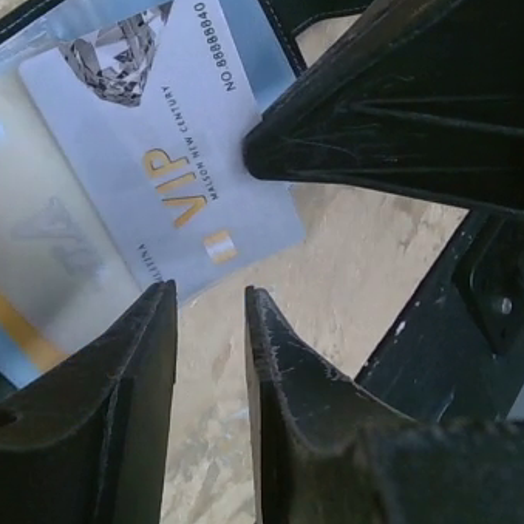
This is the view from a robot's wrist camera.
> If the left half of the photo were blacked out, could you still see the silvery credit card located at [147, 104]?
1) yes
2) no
2
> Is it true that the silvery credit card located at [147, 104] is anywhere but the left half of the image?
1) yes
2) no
2
